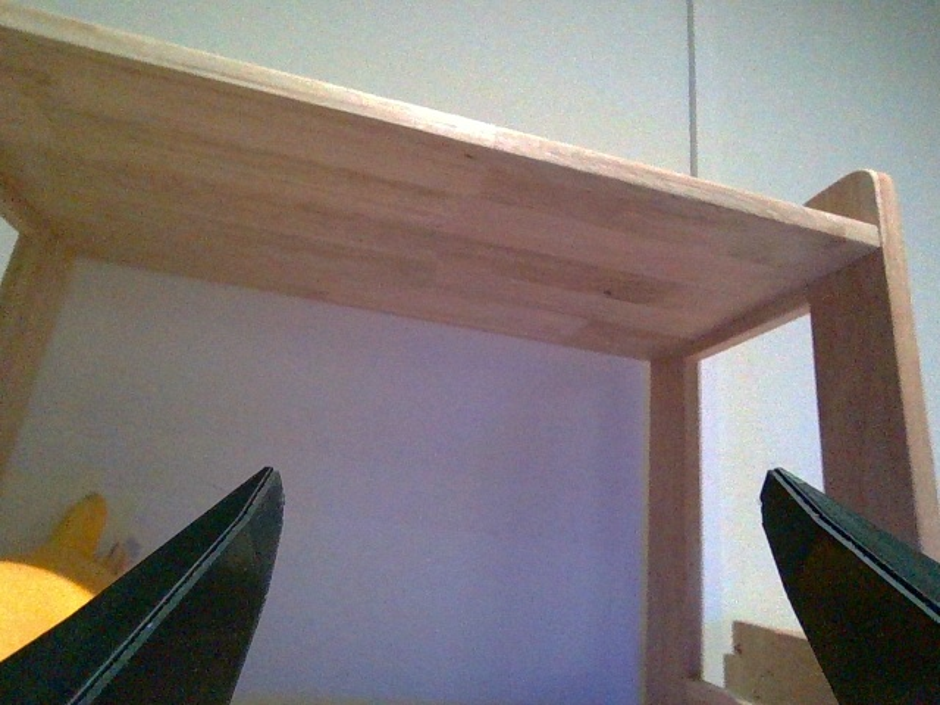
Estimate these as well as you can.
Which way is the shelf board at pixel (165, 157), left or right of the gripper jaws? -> left
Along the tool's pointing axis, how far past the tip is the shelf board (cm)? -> 29.9 centimeters
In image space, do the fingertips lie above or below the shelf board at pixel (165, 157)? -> below
